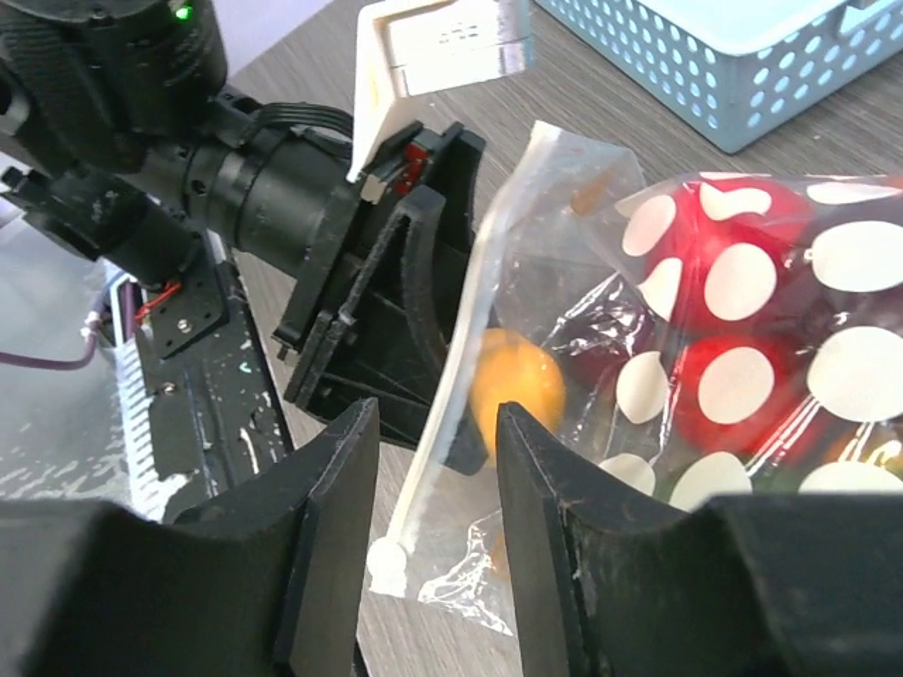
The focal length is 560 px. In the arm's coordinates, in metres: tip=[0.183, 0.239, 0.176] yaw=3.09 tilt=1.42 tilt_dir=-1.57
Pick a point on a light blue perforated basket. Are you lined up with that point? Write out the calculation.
Light blue perforated basket: at (738, 66)
Going straight down, the gripper lands at: (553, 534)
Gap right in the image ≈ 0.132 m
Gap up in the image ≈ 0.199 m
Image right, in the arm's axes = (cos(yaw), sin(yaw)) = (cos(3.09), sin(3.09)) = (-0.999, 0.052)
Image up, in the arm's axes = (-sin(yaw), cos(yaw)) = (-0.052, -0.999)
Move = gap right × image right + gap up × image up = 0.132 × (-0.999, 0.052) + 0.199 × (-0.052, -0.999) = (-0.142, -0.192) m
Goal = tip + move = (0.183, 0.239) + (-0.142, -0.192) = (0.041, 0.047) m
Length of the move = √((-0.142)² + (-0.192)²) = 0.239 m
Lined up (within 0.02 m)? 0.239 ≥ 0.02, so no
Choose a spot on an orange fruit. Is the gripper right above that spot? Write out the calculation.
Orange fruit: at (515, 373)
Going straight down, the gripper lands at: (553, 534)
Gap right in the image ≈ 0.008 m (measured in the arm's xy plane; from this camera angle, the point appears left of the landing spot)
Gap up in the image ≈ 0.045 m
Image right, in the arm's axes = (cos(yaw), sin(yaw)) = (cos(3.09), sin(3.09)) = (-0.999, 0.052)
Image up, in the arm's axes = (-sin(yaw), cos(yaw)) = (-0.052, -0.999)
Move = gap right × image right + gap up × image up = 0.008 × (-0.999, 0.052) + 0.045 × (-0.052, -0.999) = (-0.010, -0.045) m
Goal = tip + move = (0.183, 0.239) + (-0.010, -0.045) = (0.173, 0.194) m
Length of the move = √((-0.010)² + (-0.045)²) = 0.046 m
Lined up (within 0.02 m)? 0.046 ≥ 0.02, so no
